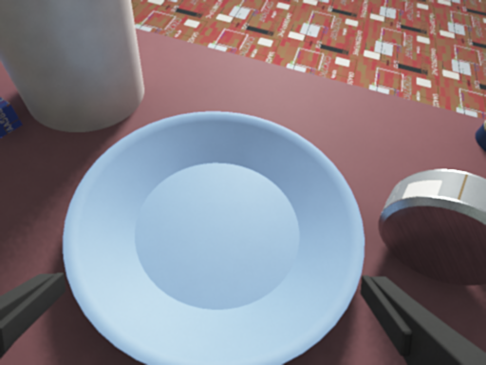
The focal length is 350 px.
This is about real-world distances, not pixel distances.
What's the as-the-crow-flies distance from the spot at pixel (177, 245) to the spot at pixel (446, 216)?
18 cm

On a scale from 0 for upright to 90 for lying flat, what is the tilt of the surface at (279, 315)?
62°

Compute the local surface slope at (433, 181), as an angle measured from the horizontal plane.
41°

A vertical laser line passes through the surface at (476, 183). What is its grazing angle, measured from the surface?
82°

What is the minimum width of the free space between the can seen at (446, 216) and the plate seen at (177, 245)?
1 cm

